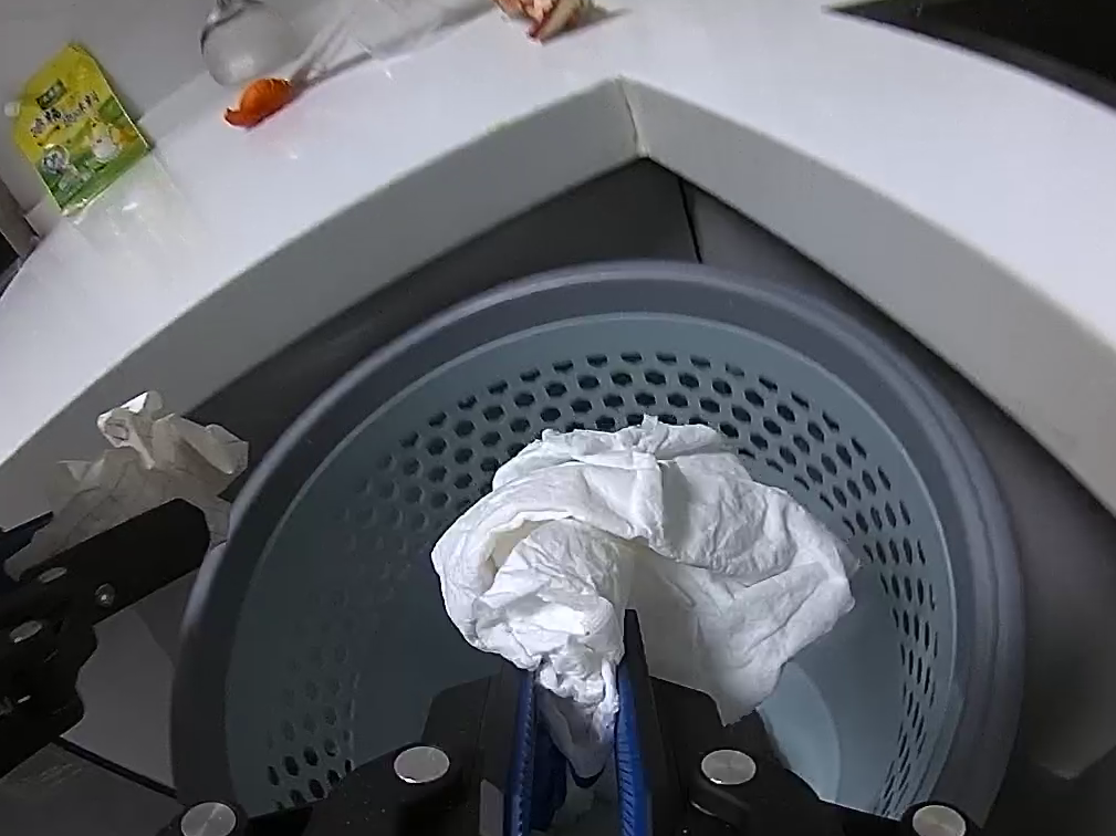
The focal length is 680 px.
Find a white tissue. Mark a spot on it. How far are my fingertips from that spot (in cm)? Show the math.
Where the fingertips would meet: at (575, 667), depth ≈ 12.9 cm
White tissue: at (649, 520), depth ≈ 12.1 cm
Forward = object depth − fingertip depth = 12.1 − 12.9 = -0.8 cm
Right of the fingertips ≈ 1.3 cm
Down from the fingertips ≈ -2.9 cm
Distance = √(forward² + right² + down²) = √((-0.8)² + 1.3² + (-2.9)²) = 3.3 cm
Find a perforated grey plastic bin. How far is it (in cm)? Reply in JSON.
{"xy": [317, 650], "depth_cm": 26.8}
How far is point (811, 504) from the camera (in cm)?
26.6
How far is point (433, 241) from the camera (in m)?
0.239
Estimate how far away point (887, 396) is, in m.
0.179
